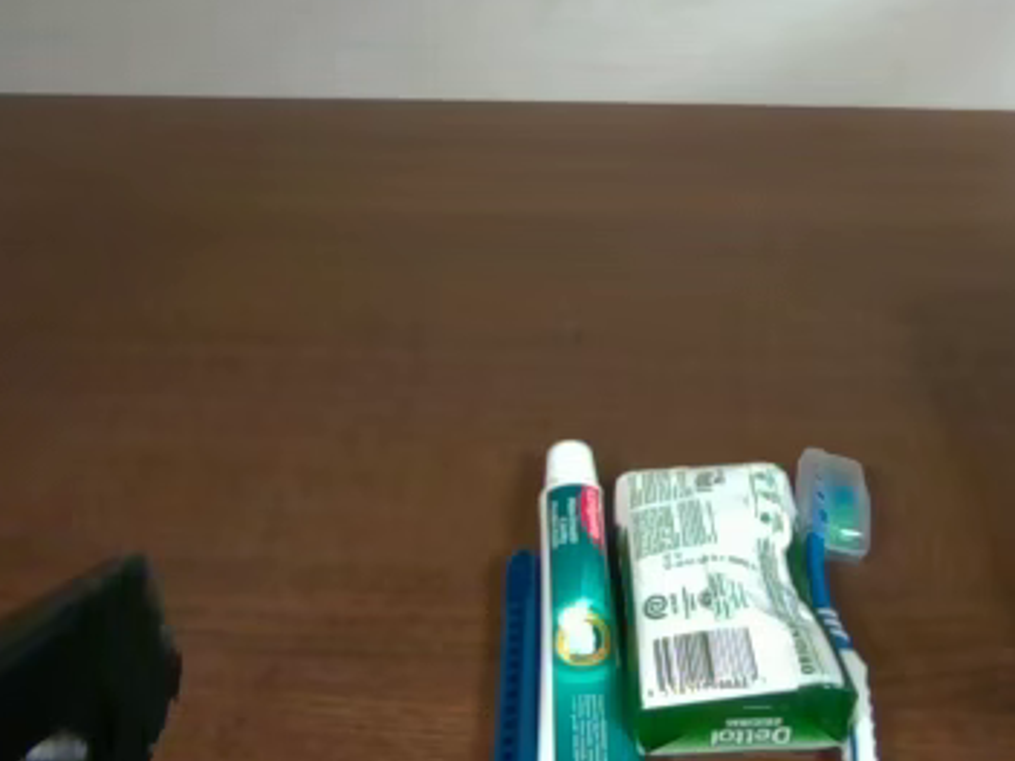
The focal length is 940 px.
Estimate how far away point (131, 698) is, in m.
0.088
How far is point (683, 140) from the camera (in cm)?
57.9
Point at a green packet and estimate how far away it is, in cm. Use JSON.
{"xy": [738, 687], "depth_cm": 23.4}
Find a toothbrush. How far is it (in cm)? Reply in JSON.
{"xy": [831, 478], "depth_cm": 32.0}
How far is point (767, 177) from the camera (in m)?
0.538
